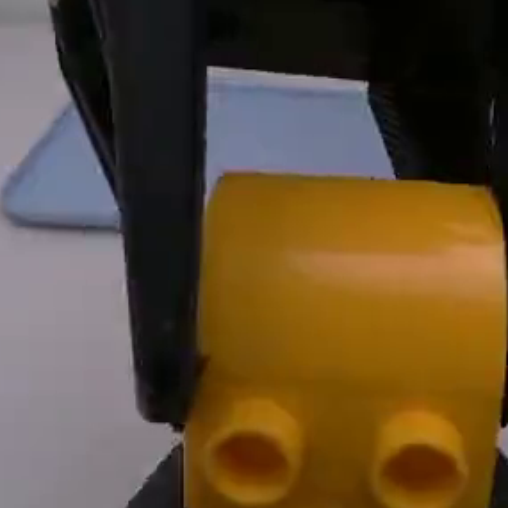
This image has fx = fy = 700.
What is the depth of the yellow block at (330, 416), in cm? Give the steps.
True span ≈ 3.1 cm
Edges: (191, 408), (500, 426)
Span in pixels = √((500 - 191)² + (426 - 408)²) = 310 px
Distance = focal length × true span / span in pixels = 700 × 3.1 / 310 = 7.0 cm
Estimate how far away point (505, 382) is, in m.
0.08
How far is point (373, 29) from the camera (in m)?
0.13
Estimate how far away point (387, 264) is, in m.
0.07
